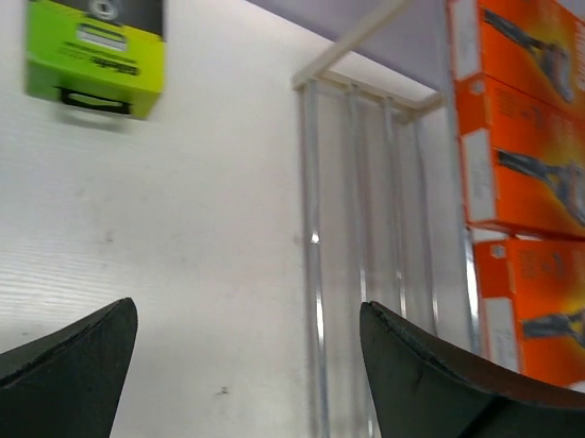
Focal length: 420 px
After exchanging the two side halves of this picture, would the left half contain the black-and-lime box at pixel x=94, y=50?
no

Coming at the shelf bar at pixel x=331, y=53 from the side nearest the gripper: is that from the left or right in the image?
left

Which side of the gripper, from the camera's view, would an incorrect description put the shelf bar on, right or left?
left

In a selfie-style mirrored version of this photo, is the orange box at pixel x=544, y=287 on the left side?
yes

